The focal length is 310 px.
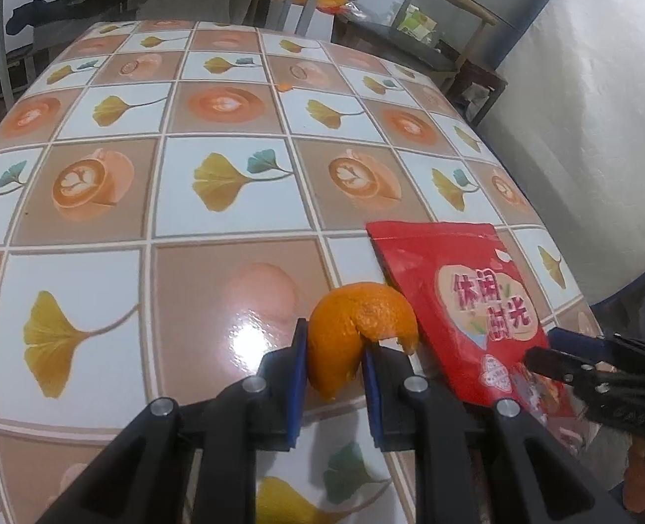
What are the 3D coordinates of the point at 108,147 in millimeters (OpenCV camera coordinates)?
(-154, -80, 166)

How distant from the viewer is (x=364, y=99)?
0.310 metres

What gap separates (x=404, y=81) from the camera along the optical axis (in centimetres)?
39.2

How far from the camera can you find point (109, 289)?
123 millimetres

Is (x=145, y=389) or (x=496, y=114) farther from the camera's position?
(x=496, y=114)

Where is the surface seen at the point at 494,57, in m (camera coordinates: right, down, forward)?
(1.060, -1.276, 1.358)

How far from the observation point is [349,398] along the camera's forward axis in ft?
0.439

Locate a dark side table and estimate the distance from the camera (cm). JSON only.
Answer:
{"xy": [385, 36], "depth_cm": 86.8}

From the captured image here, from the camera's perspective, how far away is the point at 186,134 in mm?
196

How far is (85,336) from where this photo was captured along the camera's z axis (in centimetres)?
10.6

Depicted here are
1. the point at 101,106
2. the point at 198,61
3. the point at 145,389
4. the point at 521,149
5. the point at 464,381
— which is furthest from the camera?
the point at 521,149

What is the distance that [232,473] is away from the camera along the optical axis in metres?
0.049

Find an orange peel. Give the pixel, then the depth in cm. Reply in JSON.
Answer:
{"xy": [354, 334], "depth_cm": 9.9}

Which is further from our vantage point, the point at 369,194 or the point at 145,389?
the point at 369,194

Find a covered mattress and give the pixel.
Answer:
(622, 111)

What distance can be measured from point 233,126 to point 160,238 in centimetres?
11.8

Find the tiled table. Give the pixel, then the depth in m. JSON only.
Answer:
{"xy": [137, 184], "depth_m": 0.160}

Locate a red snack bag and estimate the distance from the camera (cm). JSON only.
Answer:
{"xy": [463, 304], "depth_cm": 17.2}

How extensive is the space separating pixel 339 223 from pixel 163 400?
0.149 meters

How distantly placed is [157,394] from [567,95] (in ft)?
5.899

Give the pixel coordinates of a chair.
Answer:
[444,36]

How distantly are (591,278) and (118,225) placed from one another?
1600 millimetres

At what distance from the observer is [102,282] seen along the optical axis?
4.84 inches
